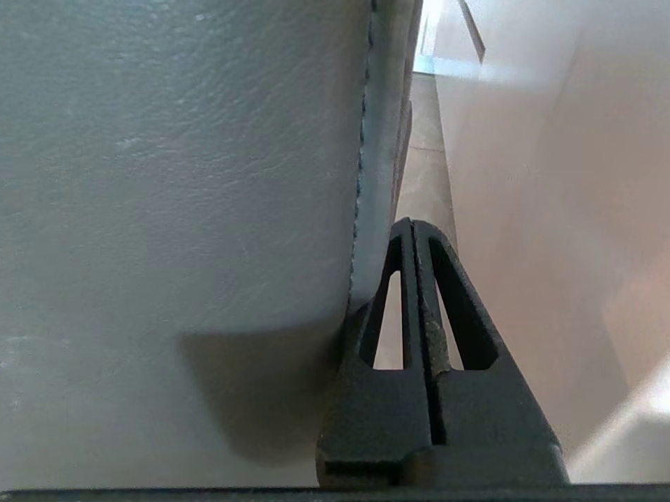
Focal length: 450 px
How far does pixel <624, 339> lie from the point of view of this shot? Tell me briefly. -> It's 332 mm away.
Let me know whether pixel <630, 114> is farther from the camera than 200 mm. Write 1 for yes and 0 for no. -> 1
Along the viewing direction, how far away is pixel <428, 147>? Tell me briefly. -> That's 1372 mm.
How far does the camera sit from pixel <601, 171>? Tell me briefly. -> 418 mm from the camera.
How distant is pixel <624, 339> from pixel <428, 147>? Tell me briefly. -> About 1112 mm.
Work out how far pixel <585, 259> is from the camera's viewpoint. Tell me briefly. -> Estimated at 420 mm.
